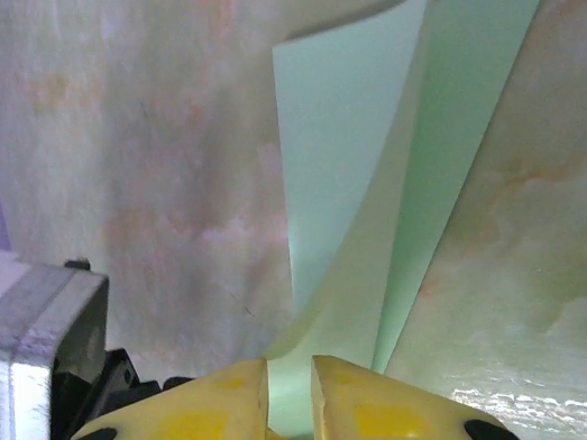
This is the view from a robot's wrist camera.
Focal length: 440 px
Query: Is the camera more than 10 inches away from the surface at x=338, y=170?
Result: No.
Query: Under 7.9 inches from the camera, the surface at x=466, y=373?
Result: Yes.
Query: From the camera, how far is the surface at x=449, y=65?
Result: Roughly 4.3 inches from the viewpoint.
